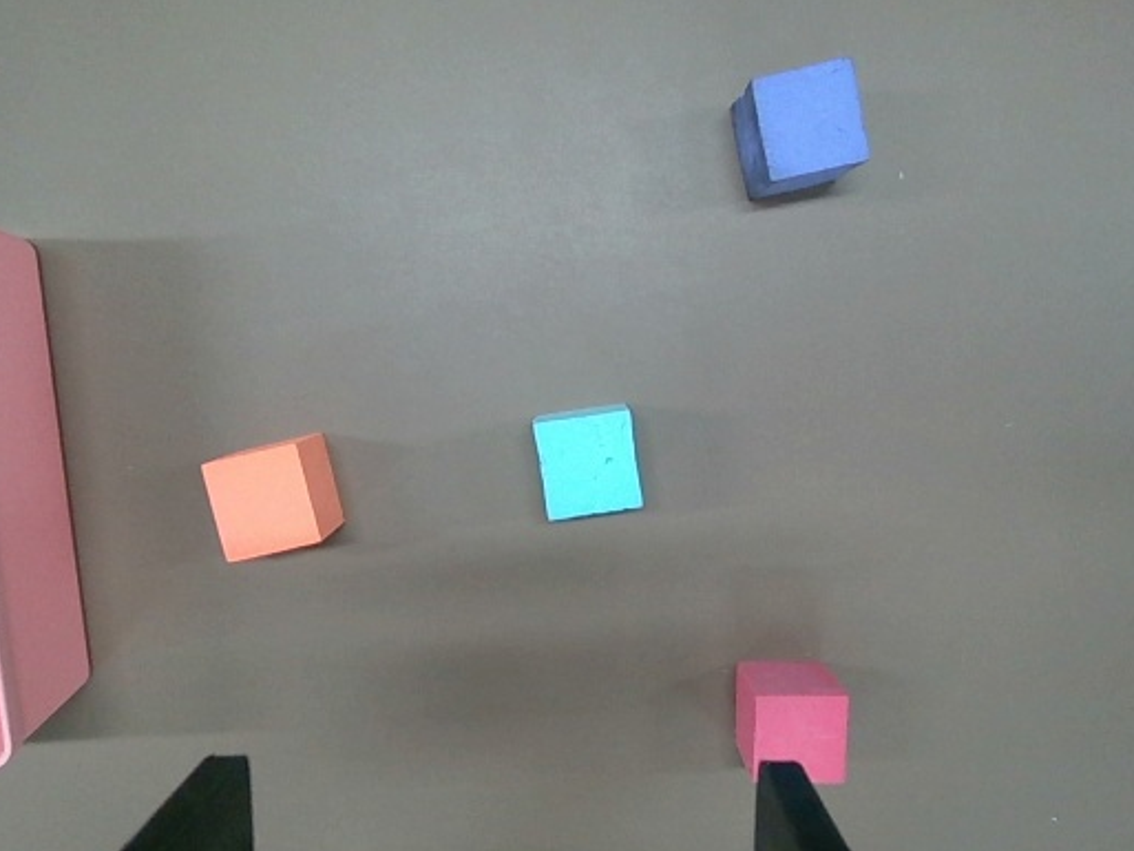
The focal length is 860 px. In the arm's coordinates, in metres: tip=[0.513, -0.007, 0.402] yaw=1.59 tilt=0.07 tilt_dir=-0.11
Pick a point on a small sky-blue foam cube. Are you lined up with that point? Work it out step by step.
Small sky-blue foam cube: pixel (586, 452)
Spot straight below the gripper: (549, 472)
Offset right in the picture ≈ 0.021 m
Offset up in the picture ≈ 0.012 m
Picture right, in the arm's axes = (cos(yaw), sin(yaw)) = (cos(1.59), sin(1.59)) = (-0.019, 1.000)
Picture up, in the arm's axes = (-sin(yaw), cos(yaw)) = (-1.000, -0.019)
Move = offset right × picture right + offset up × picture up = 0.021 × (-0.019, 1.000) + 0.012 × (-1.000, -0.019) = (-0.012, 0.021) m
New position = tip + move = (0.513, -0.007) + (-0.012, 0.021) = (0.501, 0.014) m
Length of the move = √((-0.012)² + 0.021²) = 0.024 m
Lined up (within 0.02 m)? 0.024 ≥ 0.02, so no
